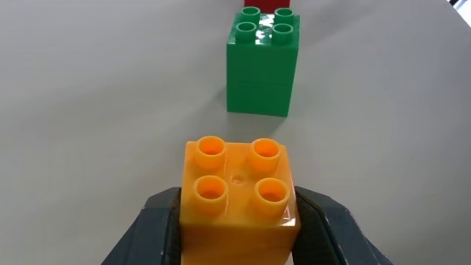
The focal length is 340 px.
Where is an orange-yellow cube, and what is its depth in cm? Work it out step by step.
Position in the image: (238, 216)
Edges: (181, 211), (297, 215)
Size in the image = sqrt((297 - 181)**2 + (215 - 211)**2) = 116 px
Real size ~ 3.0 cm
Distance from the camera = focal length * real size / size in the image = 340 * 3.0 / 116 = 8.8 cm
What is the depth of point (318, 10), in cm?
24.0
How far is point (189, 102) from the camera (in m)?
0.185
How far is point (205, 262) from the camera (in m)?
0.100
